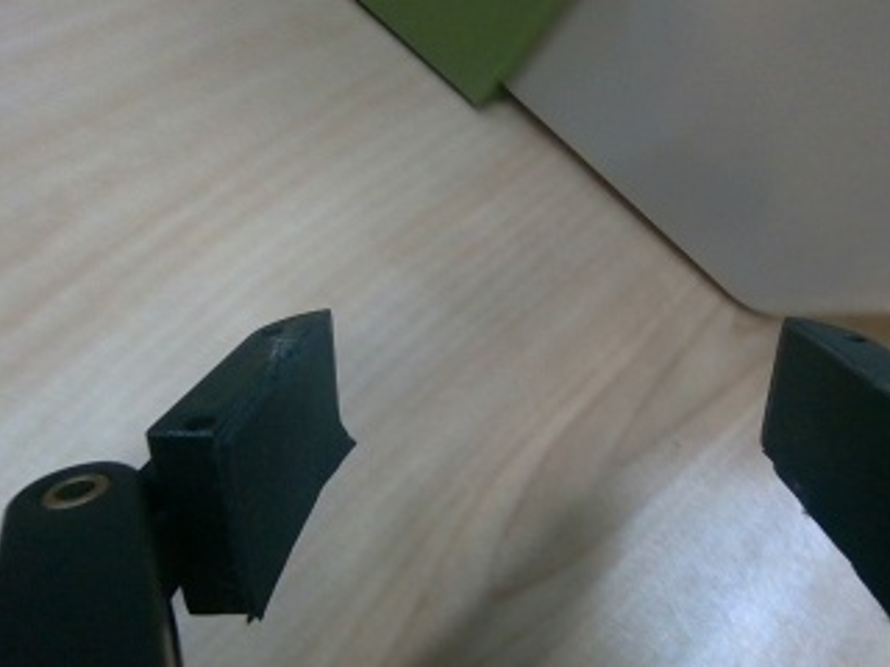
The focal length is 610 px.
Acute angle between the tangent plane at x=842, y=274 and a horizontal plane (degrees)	88 degrees
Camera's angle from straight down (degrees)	27 degrees
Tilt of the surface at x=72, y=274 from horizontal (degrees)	0 degrees
